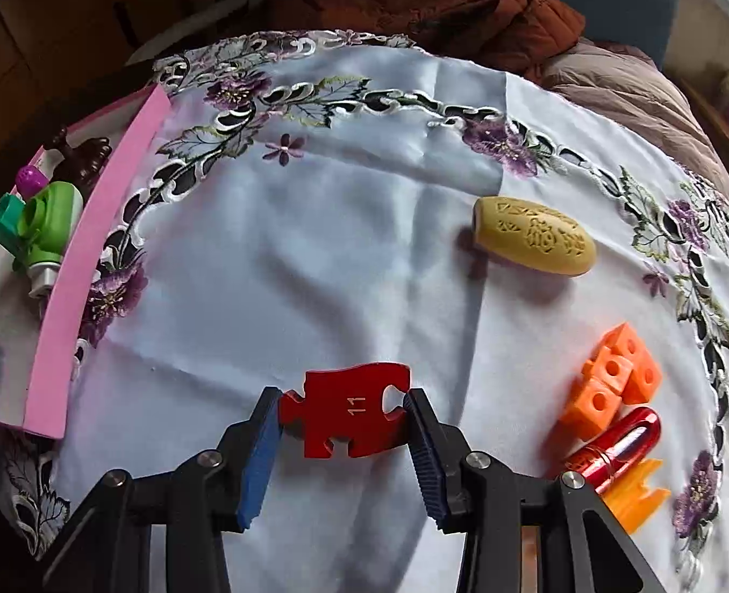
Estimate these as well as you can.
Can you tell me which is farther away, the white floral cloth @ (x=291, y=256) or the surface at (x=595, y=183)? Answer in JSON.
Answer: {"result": "surface at (x=595, y=183)"}
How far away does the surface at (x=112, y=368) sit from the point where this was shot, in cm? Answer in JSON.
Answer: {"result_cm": 13.2}
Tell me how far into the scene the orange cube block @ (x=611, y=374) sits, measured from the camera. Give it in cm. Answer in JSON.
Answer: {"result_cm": 12.2}
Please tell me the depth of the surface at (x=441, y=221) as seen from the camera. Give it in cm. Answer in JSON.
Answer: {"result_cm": 17.3}
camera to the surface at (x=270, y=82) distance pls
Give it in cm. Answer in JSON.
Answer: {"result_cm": 24.7}
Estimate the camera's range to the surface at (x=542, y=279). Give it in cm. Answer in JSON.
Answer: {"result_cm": 16.1}
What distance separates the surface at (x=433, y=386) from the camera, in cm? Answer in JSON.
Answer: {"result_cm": 13.5}
